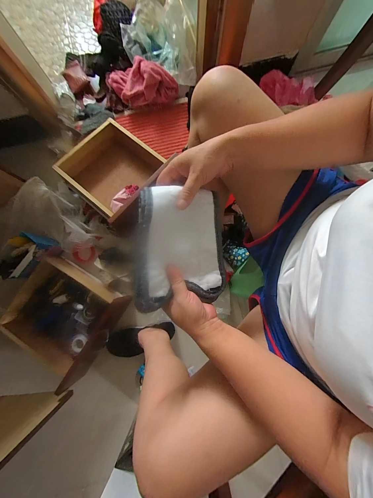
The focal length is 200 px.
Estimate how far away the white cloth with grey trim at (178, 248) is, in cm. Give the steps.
Edges: (153, 185), (153, 311)
True size ~ 19.4 cm
Size in the image = 311 - 185 = 126 px
Depth = focal length * true size / size in the image = 200 * 19.4 / 126 = 30.8 cm
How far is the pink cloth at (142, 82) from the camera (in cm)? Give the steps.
Edges: (106, 82), (177, 82)
True size ~ 27.6 cm
Size in the image = 177 - 106 = 71 px
Depth = focal length * true size / size in the image = 200 * 27.6 / 71 = 77.7 cm
